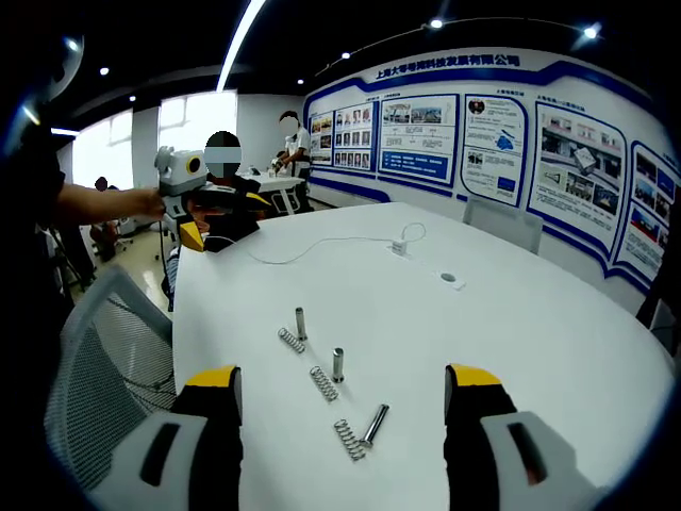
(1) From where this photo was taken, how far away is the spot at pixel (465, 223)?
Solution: Looks like 1.01m.
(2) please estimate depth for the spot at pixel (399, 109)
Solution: Looks like 2.29m.
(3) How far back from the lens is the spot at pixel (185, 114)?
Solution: It's roughly 2.83m from the lens.
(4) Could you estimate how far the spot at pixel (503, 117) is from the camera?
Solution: Maybe 1.34m.
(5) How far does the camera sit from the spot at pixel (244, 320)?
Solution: About 0.36m from the camera.
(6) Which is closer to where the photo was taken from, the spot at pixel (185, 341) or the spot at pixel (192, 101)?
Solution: The spot at pixel (185, 341) is closer.
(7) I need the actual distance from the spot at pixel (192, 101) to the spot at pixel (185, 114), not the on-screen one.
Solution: 0.30m
